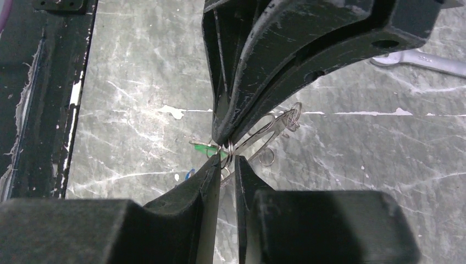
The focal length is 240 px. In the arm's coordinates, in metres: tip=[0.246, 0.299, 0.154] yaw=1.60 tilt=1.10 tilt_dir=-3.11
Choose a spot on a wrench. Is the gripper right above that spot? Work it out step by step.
Wrench: pixel (428, 61)
Spot straight below the gripper: (232, 173)
Gap right in the image ~ 0.259 m
Gap up in the image ~ 0.147 m
Image right, in the arm's axes = (cos(yaw), sin(yaw)) = (cos(1.60), sin(1.60)) = (-0.029, 1.000)
Image up, in the arm's axes = (-sin(yaw), cos(yaw)) = (-1.000, -0.029)
Move = gap right * image right + gap up * image up = 0.259 * (-0.029, 1.000) + 0.147 * (-1.000, -0.029) = (-0.155, 0.255) m
Target = tip + move = (0.246, 0.299) + (-0.155, 0.255) = (0.091, 0.554) m
Distance to move = sqrt((-0.155)**2 + 0.255**2) = 0.298 m
Lined up (within 0.02 m)? 0.298 >= 0.02, so no
